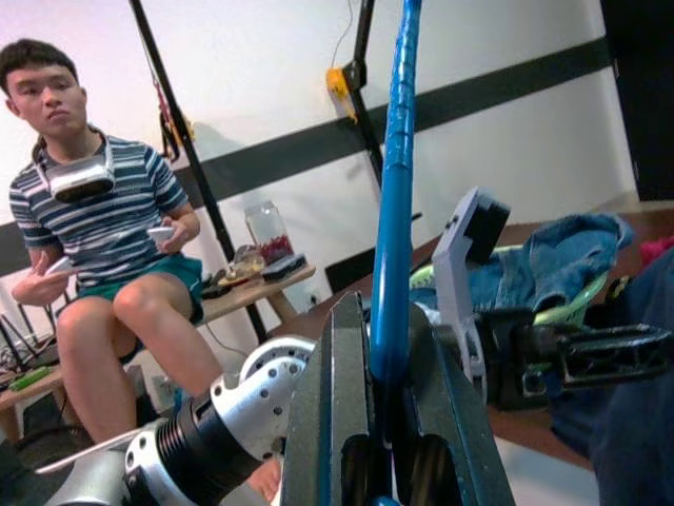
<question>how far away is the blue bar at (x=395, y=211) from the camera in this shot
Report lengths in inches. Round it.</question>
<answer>Around 3in.</answer>
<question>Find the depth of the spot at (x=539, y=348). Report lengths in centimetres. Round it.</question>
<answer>23cm from the camera.</answer>
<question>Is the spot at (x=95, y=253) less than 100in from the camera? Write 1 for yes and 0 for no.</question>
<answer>1</answer>
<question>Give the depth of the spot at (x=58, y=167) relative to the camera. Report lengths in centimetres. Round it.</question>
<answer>112cm.</answer>
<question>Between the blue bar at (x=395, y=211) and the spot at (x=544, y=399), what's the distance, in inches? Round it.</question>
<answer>Approximately 8in.</answer>
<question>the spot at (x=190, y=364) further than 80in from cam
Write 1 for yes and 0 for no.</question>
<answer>0</answer>
